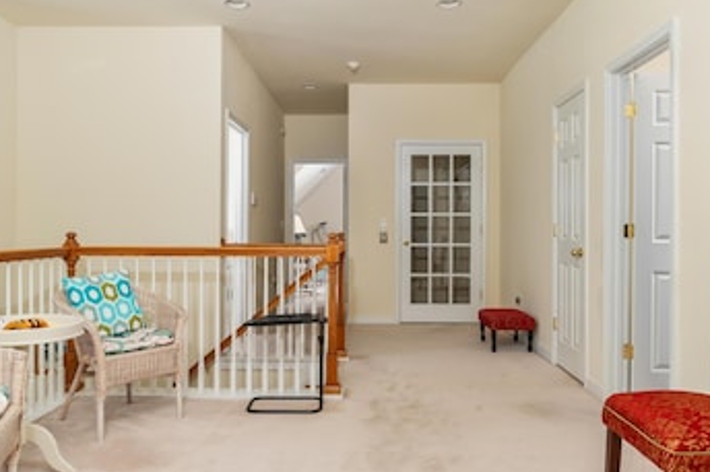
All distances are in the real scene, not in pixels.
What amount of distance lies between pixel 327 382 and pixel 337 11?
2663 millimetres

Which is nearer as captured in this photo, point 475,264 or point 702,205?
point 702,205

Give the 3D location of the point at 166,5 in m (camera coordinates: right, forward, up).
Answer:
(-1.36, 4.46, 1.67)

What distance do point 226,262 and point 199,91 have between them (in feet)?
4.64

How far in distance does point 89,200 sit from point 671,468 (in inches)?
183

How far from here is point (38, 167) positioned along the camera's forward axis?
16.6 ft

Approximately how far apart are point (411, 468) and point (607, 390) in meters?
1.64

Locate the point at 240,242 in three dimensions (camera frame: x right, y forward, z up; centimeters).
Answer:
(-114, 616, -6)

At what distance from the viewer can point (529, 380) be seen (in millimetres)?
4396

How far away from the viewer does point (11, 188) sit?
5.01m

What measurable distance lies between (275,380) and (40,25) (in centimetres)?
339

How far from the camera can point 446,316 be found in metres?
6.97

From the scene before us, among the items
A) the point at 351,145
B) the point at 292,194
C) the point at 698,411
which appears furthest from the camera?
the point at 292,194

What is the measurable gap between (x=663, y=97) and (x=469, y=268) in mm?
3452

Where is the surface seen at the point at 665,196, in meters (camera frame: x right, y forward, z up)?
(1.94, 3.78, 0.25)

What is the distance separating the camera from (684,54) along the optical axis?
274cm

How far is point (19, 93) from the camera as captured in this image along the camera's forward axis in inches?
199

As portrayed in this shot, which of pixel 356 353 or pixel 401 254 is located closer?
pixel 356 353

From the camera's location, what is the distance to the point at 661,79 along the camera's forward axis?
147 inches

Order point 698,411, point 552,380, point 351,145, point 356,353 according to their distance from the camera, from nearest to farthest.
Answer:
point 698,411 → point 552,380 → point 356,353 → point 351,145

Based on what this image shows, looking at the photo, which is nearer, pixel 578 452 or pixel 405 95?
pixel 578 452

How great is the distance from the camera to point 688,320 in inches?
107

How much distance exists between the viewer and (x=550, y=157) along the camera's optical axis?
16.2 ft
